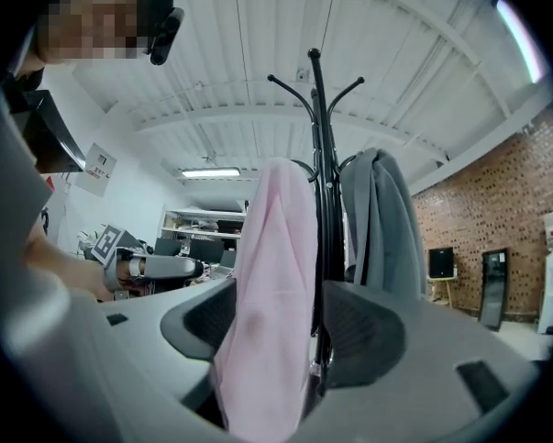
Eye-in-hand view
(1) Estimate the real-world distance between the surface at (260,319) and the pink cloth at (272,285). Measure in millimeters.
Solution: 40
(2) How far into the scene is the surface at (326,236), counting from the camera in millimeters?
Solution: 234
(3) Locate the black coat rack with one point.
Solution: (322,166)
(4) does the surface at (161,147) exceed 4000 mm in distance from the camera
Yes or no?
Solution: no
